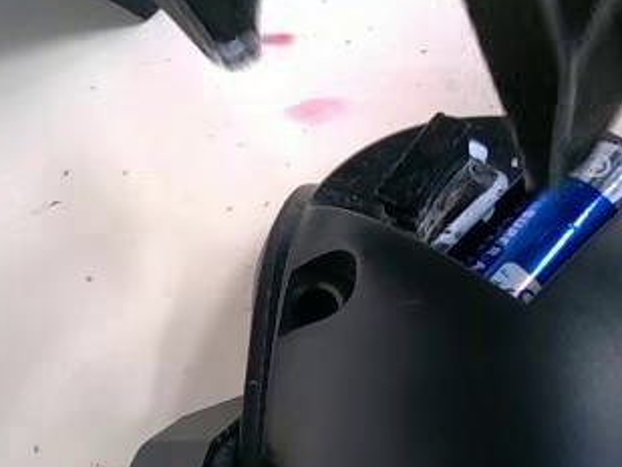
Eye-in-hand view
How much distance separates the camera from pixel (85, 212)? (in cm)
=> 13.4 cm
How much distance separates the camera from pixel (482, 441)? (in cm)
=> 7.0 cm
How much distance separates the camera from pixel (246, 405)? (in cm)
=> 8.2 cm
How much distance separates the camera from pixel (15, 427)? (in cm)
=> 11.3 cm
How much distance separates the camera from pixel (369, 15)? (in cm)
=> 15.1 cm
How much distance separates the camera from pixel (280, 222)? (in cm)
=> 9.8 cm
